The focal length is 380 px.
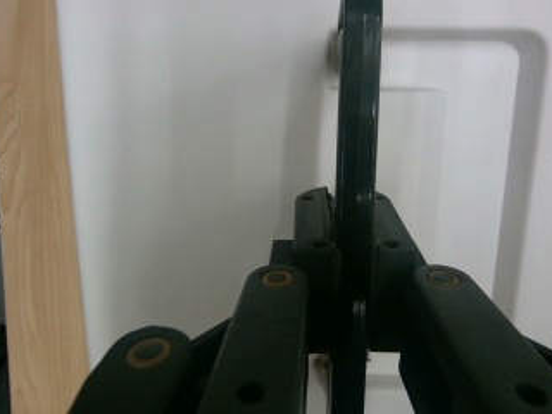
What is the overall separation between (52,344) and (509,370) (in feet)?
1.54

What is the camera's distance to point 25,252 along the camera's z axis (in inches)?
15.83

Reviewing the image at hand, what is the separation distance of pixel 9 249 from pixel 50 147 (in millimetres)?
122

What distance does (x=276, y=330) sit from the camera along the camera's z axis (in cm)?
6.2

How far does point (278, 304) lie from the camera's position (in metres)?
0.07

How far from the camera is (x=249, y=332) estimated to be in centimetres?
6.1

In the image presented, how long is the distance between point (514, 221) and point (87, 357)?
42.5cm

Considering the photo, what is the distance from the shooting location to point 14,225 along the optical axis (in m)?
0.40

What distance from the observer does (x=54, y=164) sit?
0.38m

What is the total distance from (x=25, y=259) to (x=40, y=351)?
102mm

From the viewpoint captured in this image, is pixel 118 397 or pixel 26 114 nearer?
pixel 118 397

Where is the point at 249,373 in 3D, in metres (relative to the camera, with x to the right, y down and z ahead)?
(-0.004, 0.023, 0.053)

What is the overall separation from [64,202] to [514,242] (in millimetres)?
399

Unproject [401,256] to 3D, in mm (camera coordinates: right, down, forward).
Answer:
(27, 11, 79)

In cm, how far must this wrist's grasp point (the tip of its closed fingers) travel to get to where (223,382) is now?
6.8

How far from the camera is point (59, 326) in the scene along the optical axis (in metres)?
0.41

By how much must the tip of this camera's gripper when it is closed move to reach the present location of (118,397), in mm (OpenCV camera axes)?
(-39, 18, -61)

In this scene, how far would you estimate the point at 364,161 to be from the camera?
79 mm

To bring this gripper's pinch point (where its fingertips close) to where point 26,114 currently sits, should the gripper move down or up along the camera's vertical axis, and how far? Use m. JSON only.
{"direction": "up", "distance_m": 0.095}

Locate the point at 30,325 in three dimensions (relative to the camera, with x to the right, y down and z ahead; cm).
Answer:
(-26.1, 12.6, 41.7)

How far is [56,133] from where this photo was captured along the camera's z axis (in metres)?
0.37

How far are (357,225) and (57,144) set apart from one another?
1.221 ft
